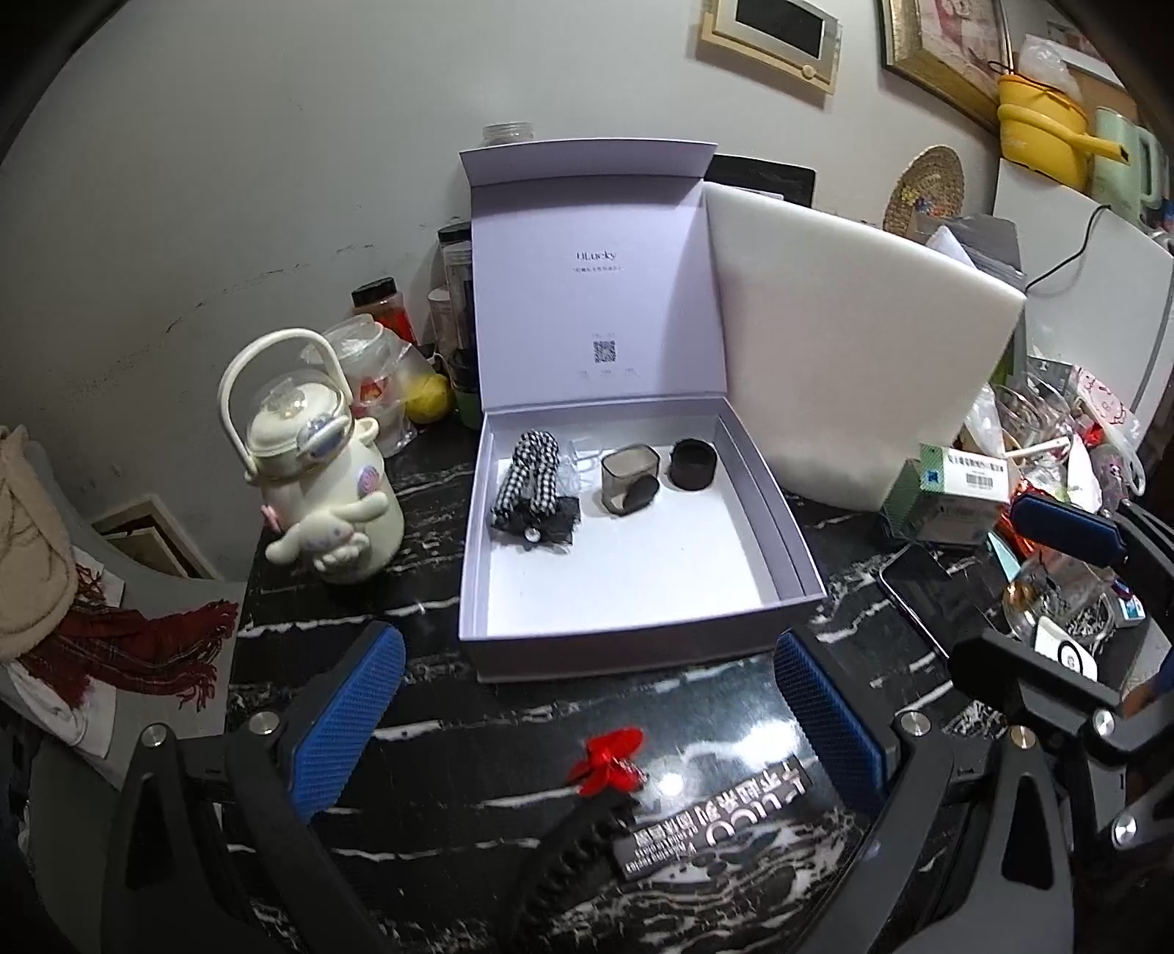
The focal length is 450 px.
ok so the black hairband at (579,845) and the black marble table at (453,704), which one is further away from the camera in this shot black marble table
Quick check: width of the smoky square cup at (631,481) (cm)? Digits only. 4.5
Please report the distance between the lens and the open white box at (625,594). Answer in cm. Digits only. 31.5
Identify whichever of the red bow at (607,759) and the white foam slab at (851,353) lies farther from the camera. white foam slab
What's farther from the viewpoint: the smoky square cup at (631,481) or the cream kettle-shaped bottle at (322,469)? smoky square cup
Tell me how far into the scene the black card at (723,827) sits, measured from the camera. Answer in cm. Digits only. 18.4
